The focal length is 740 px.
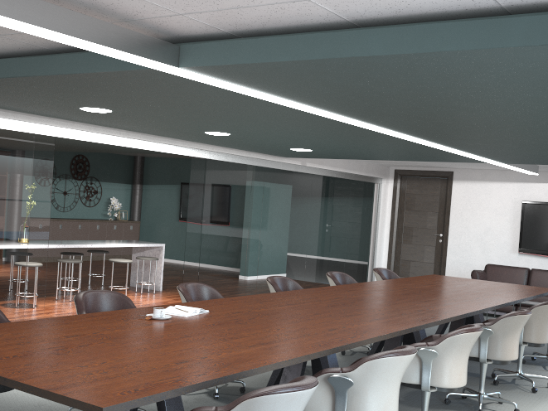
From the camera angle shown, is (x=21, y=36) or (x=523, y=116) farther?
(x=523, y=116)

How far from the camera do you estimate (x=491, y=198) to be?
39.4 feet

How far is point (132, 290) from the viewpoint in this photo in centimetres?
1055

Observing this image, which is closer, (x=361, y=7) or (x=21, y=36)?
(x=361, y=7)

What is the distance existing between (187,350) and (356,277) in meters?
9.20

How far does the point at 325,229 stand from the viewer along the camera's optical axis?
11295 millimetres

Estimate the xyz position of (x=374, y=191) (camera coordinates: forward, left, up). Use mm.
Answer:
(12680, -1708, 231)

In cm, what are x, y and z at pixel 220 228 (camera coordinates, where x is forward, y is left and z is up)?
(903, 65, -28)

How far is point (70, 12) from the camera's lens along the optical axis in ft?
9.89

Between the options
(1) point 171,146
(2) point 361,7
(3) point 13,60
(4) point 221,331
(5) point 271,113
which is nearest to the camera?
(2) point 361,7

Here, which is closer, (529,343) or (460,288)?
(529,343)

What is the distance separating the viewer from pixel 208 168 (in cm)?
874

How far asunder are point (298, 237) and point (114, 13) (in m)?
7.55

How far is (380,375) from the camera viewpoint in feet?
11.2

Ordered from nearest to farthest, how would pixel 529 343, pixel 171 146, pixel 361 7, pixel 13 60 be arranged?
1. pixel 361 7
2. pixel 13 60
3. pixel 529 343
4. pixel 171 146

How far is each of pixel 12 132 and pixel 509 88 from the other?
438 centimetres

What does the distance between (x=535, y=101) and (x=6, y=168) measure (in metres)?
4.40

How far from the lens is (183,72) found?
3.65 meters

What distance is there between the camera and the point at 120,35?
129 inches

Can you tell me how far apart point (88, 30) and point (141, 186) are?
510 inches

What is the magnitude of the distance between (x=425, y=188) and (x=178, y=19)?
32.2 feet

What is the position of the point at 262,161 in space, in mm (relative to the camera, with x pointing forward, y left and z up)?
(9676, 155, 581)

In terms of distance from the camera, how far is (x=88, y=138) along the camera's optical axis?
708 cm
